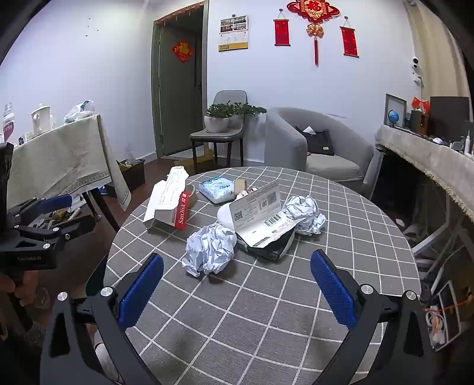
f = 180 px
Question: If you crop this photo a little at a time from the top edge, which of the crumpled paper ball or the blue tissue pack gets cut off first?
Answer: the blue tissue pack

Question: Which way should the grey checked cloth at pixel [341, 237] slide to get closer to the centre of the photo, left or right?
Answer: left

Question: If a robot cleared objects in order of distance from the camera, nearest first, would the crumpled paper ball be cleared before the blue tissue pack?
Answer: yes

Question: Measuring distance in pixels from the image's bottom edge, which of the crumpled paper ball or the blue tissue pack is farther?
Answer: the blue tissue pack

